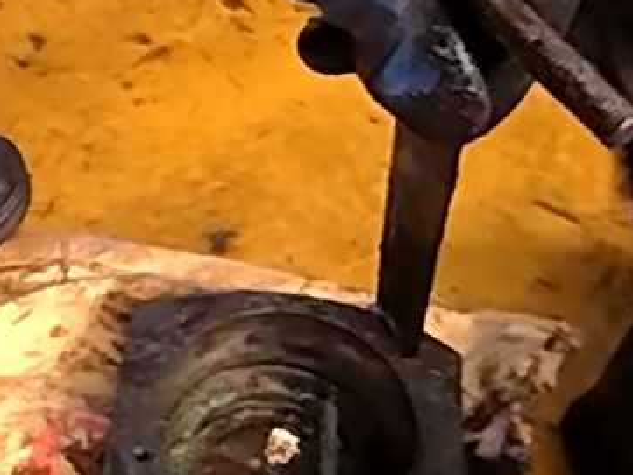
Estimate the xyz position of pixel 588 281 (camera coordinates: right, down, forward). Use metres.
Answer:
(0.150, 0.026, 0.654)

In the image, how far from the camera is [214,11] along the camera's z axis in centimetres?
79.0

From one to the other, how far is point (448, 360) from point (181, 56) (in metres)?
0.336

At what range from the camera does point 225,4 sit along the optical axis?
0.794 metres

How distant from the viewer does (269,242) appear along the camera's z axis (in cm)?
65.5

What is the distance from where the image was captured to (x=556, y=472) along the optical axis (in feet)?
1.906

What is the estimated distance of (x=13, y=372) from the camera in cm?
55.4

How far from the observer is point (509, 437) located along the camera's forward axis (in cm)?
51.4

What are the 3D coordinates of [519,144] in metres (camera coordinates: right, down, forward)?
(0.123, -0.059, 0.718)

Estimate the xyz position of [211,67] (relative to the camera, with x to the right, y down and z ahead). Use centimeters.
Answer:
(-7.6, -12.1, 74.3)

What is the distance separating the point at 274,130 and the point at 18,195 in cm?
18.1

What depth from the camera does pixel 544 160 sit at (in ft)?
2.335

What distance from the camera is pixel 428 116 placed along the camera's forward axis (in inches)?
13.65

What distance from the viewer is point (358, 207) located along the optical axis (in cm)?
68.2
